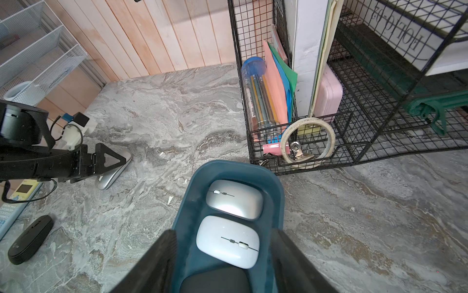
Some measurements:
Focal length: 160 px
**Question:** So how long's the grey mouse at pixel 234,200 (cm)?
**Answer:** 10.9 centimeters

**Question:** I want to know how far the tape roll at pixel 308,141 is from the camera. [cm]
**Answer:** 34.7 centimeters

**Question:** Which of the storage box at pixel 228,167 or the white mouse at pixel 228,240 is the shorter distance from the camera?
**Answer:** the white mouse

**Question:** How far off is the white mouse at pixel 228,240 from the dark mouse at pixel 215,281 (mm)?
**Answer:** 55 millimeters

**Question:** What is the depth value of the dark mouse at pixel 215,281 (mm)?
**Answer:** 249 millimeters

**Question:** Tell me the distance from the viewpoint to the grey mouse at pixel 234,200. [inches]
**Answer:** 11.8 inches

